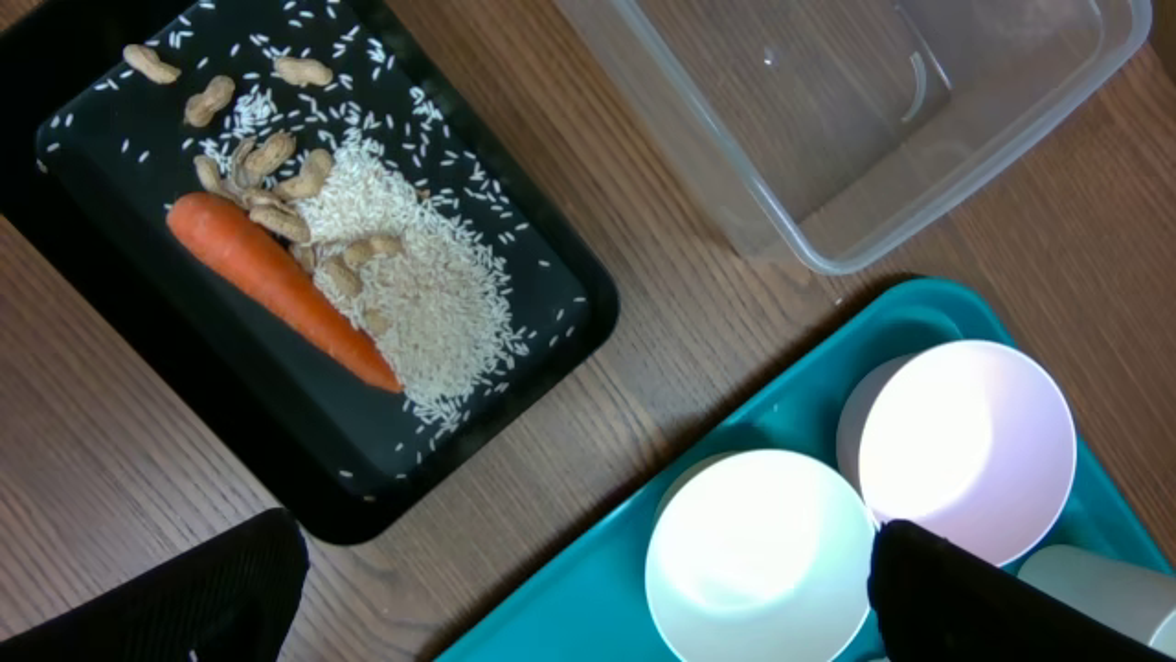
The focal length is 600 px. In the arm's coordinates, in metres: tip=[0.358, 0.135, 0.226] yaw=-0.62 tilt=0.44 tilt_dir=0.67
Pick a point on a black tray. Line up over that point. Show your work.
Black tray: at (271, 394)
Spot straight below the gripper: (532, 379)
Offset right in the image ≈ -0.135 m
Offset up in the image ≈ -0.008 m
Image right, in the arm's axes = (cos(yaw), sin(yaw)) = (cos(-0.62), sin(-0.62)) = (0.814, -0.581)
Image up, in the arm's axes = (-sin(yaw), cos(yaw)) = (0.581, 0.814)
Move = offset right × image right + offset up × image up = -0.135 × (0.814, -0.581) + (-0.008) × (0.581, 0.814) = (-0.115, 0.072) m
Target = tip + move = (0.358, 0.135) + (-0.115, 0.072) = (0.243, 0.207) m
Distance to move = √((-0.115)² + 0.072²) = 0.136 m
Lined up already (within 0.02 m)? 0.136 ≥ 0.02, so no
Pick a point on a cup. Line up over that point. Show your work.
Cup: at (958, 440)
Spot straight below the gripper: (532, 379)
Offset right in the image ≈ 0.238 m
Offset up in the image ≈ -0.033 m
Image right, in the arm's axes = (cos(yaw), sin(yaw)) = (cos(-0.62), sin(-0.62)) = (0.814, -0.581)
Image up, in the arm's axes = (-sin(yaw), cos(yaw)) = (0.581, 0.814)
Move = offset right × image right + offset up × image up = 0.238 × (0.814, -0.581) + (-0.033) × (0.581, 0.814) = (0.175, -0.165) m
Target = tip + move = (0.358, 0.135) + (0.175, -0.165) = (0.533, -0.030) m
Distance to move = √(0.175² + (-0.165)²) = 0.241 m
Lined up already (within 0.02 m)? 0.241 ≥ 0.02, so no
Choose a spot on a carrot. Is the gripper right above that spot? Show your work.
Carrot: at (223, 238)
Spot straight below the gripper: (532, 379)
Offset right in the image ≈ -0.146 m
Offset up in the image ≈ 0.069 m
Image right, in the arm's axes = (cos(yaw), sin(yaw)) = (cos(-0.62), sin(-0.62)) = (0.814, -0.581)
Image up, in the arm's axes = (-sin(yaw), cos(yaw)) = (0.581, 0.814)
Move = offset right × image right + offset up × image up = -0.146 × (0.814, -0.581) + 0.069 × (0.581, 0.814) = (-0.079, 0.141) m
Target = tip + move = (0.358, 0.135) + (-0.079, 0.141) = (0.279, 0.276) m
Distance to move = √((-0.079)² + 0.141²) = 0.162 m
Lined up (within 0.02 m)? 0.162 ≥ 0.02, so no
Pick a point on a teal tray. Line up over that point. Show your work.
Teal tray: at (574, 616)
Spot straight below the gripper: (532, 379)
Offset right in the image ≈ 0.024 m
Offset up in the image ≈ -0.132 m
Image right, in the arm's axes = (cos(yaw), sin(yaw)) = (cos(-0.62), sin(-0.62)) = (0.814, -0.581)
Image up, in the arm's axes = (-sin(yaw), cos(yaw)) = (0.581, 0.814)
Move = offset right × image right + offset up × image up = 0.024 × (0.814, -0.581) + (-0.132) × (0.581, 0.814) = (-0.057, -0.121) m
Target = tip + move = (0.358, 0.135) + (-0.057, -0.121) = (0.301, 0.014) m
Distance to move = √((-0.057)² + (-0.121)²) = 0.134 m
Lined up already (within 0.02 m)? 0.134 ≥ 0.02, so no
